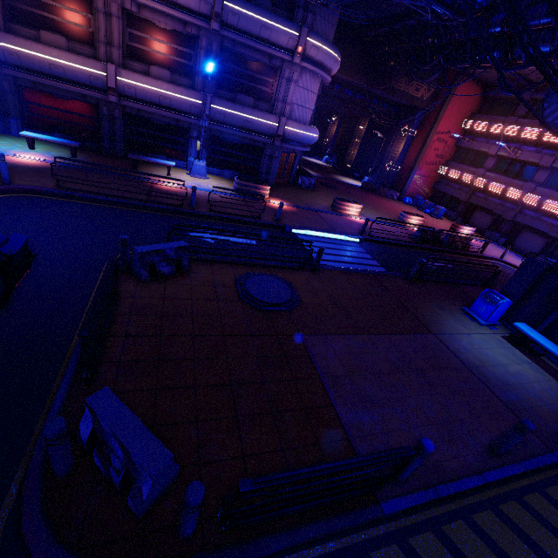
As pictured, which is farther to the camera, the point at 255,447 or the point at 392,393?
the point at 392,393

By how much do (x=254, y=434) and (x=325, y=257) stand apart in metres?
9.32

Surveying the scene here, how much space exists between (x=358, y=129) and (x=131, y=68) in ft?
106

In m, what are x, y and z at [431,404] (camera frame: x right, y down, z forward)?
(3.63, 2.99, 6.66)

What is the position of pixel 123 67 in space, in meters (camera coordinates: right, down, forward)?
(-8.65, -11.75, 15.50)

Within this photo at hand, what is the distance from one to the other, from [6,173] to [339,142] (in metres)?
44.1

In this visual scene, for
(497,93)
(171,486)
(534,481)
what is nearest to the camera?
(171,486)

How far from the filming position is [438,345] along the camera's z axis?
350 inches

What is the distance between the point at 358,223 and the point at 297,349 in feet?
46.5

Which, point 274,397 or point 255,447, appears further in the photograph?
point 274,397

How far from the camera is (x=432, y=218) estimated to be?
93.5 feet

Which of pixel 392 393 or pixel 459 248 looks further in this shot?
pixel 459 248

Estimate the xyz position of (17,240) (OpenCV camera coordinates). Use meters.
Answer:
(-5.59, -0.83, 5.95)

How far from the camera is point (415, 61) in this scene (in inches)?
800

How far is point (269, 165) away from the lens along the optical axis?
20.5 m

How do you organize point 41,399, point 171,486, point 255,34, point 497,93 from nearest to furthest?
1. point 171,486
2. point 41,399
3. point 255,34
4. point 497,93

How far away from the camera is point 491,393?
7.57 metres

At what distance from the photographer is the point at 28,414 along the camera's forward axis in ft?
14.6

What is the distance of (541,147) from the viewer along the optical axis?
2364 centimetres

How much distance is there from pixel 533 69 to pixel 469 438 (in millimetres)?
28814

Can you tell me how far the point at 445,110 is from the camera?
28.0 metres

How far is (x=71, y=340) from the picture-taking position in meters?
5.79

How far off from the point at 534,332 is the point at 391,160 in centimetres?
2873
